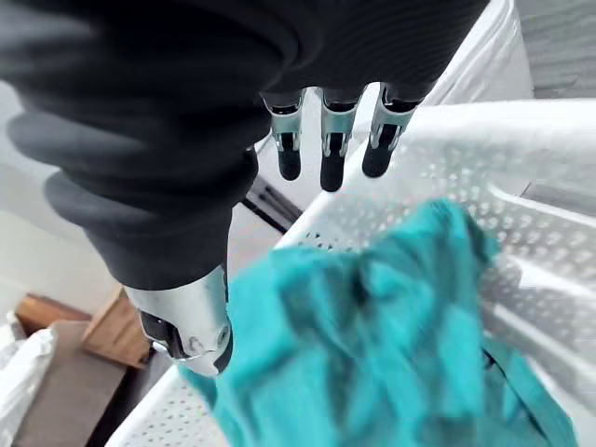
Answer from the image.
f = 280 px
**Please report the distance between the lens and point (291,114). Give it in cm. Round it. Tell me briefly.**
It's 14 cm away.

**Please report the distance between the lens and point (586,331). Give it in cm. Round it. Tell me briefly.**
It's 18 cm away.

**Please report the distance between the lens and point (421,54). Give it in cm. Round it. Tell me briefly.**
It's 8 cm away.

